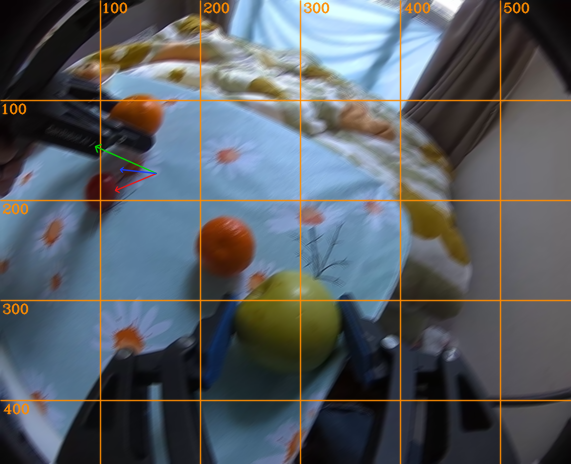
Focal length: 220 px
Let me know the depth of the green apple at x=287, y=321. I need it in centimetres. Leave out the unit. 8.9
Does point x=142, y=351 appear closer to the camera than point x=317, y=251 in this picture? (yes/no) yes
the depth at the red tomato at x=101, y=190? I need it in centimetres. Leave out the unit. 12.2
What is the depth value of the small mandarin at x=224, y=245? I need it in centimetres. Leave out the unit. 12.1
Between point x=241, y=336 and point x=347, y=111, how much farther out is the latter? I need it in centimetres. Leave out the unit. 50.5
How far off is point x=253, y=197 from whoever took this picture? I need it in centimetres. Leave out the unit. 17.8
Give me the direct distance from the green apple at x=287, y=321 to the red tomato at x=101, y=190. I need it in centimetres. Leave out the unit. 16.7
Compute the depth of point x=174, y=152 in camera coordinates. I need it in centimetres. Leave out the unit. 18.1
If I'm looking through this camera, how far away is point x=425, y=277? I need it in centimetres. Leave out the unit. 31.7
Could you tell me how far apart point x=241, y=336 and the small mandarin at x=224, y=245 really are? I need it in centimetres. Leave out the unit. 5.2
